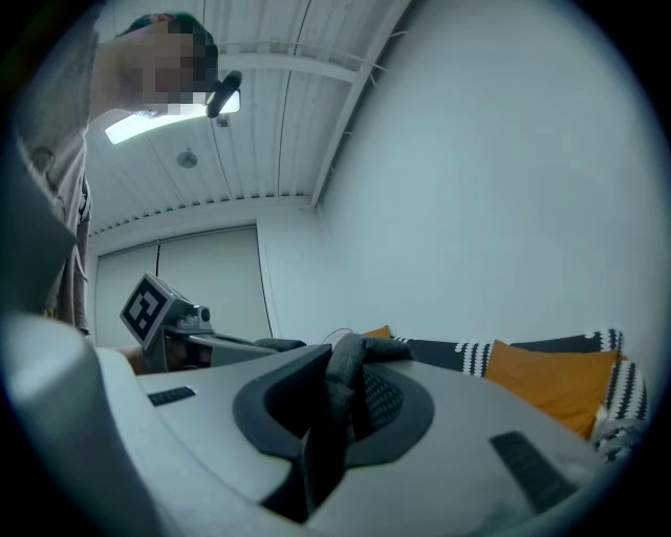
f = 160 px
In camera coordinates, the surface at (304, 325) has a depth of 78 inches.
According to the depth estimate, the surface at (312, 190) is 96 inches from the camera.
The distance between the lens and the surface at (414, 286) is 41 inches.
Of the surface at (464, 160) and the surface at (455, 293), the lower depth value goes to the surface at (464, 160).
